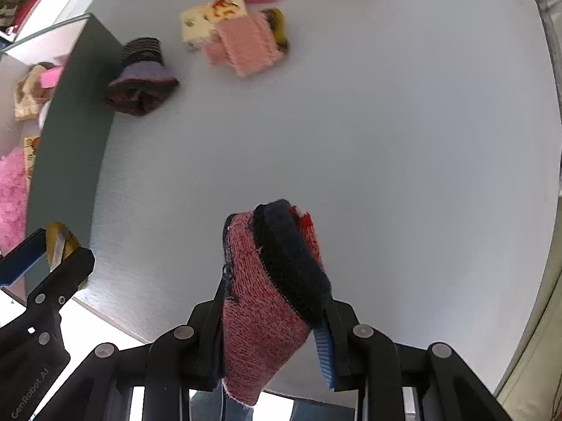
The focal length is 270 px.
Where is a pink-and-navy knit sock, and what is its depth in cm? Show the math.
Pixel: (277, 283)
Edge pixels: (224, 302), (323, 303)
Size in pixels = sqrt((323 - 224)^2 + (303 - 302)^2) = 99 px
Real size ≈ 3.3 cm
Distance = focal length * real size / size in pixels = 270 * 3.3 / 99 = 9.0 cm
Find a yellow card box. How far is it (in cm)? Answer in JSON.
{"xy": [199, 21], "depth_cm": 21.8}
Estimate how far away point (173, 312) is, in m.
0.237
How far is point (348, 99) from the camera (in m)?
0.228
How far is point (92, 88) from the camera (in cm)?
19.7
